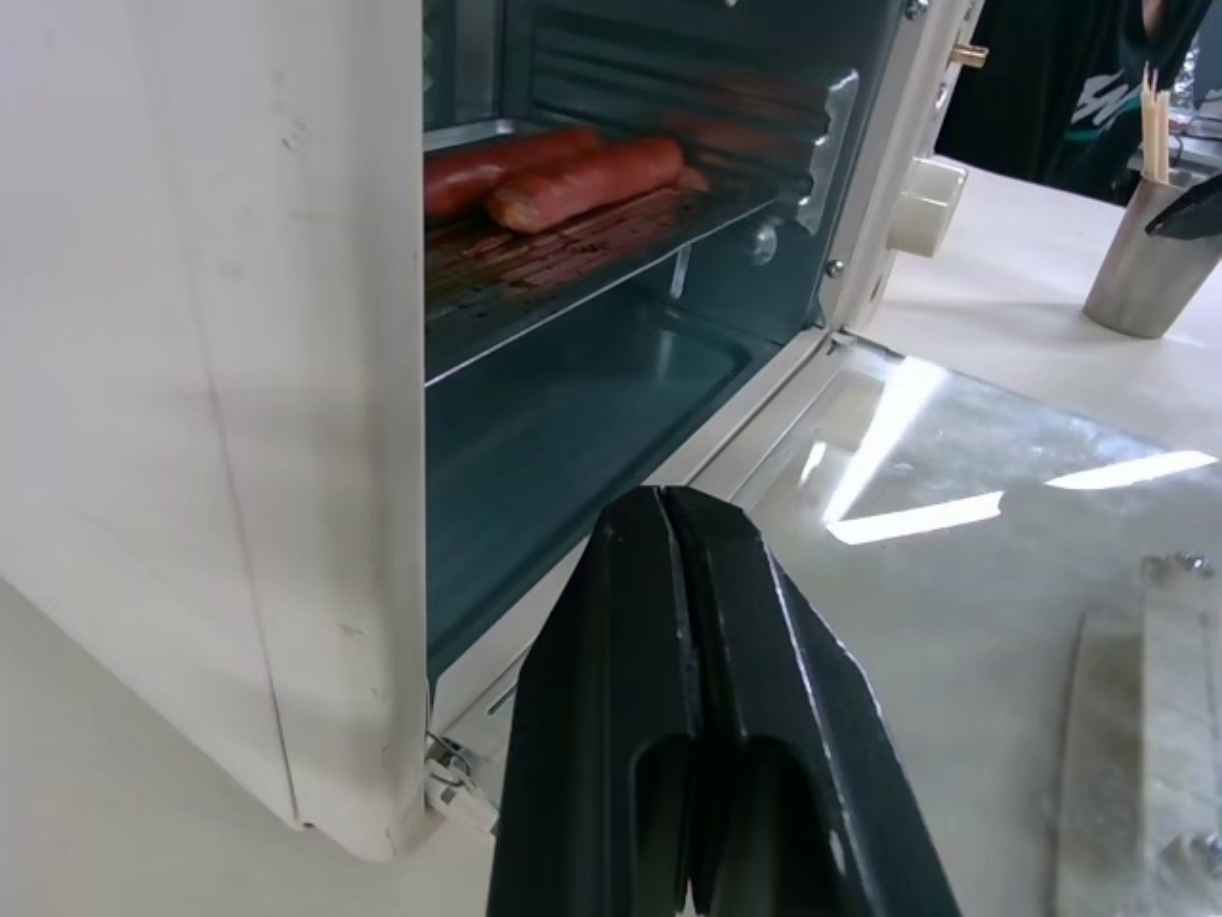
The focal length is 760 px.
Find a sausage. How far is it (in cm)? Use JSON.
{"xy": [537, 199], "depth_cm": 24.7}
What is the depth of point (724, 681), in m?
0.06
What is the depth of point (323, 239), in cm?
7.1
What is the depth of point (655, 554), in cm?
7.9
